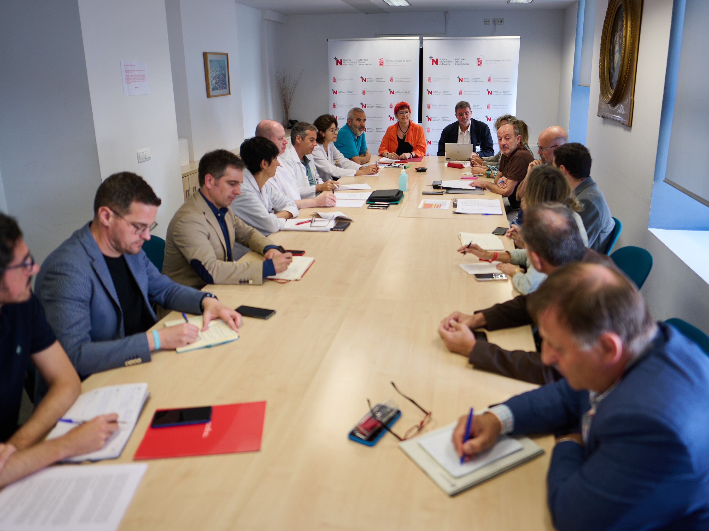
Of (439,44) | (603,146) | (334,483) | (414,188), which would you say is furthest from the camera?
(439,44)

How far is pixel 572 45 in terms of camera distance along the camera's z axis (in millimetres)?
9120

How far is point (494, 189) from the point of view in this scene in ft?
17.0

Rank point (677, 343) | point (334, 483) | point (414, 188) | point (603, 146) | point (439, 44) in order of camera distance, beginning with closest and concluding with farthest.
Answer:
point (677, 343), point (334, 483), point (414, 188), point (603, 146), point (439, 44)

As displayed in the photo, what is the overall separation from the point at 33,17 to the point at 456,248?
3.40 m

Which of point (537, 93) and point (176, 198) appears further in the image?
point (537, 93)

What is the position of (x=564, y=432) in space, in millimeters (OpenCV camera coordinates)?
(620, 492, 1637)

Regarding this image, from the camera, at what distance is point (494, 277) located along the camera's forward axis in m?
2.87

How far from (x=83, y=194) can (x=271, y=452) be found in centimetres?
354

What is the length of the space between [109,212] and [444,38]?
327 inches

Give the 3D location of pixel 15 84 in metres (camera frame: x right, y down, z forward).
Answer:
(-2.48, -1.33, 4.12)

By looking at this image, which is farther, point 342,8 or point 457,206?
point 342,8

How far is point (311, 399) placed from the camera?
1.82 m

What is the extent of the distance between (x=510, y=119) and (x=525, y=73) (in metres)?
5.11

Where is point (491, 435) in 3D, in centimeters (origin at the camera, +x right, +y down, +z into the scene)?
(37, 46, 152)

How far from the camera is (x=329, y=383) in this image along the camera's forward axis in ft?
6.25

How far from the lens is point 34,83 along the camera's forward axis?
4.11 meters

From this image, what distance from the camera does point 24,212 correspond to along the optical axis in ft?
14.4

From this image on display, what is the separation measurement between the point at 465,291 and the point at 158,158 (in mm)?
3633

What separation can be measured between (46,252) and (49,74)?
54.3 inches

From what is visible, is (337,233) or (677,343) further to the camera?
(337,233)

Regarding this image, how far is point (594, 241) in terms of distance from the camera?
11.3 ft

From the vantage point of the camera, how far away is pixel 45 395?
5.98ft
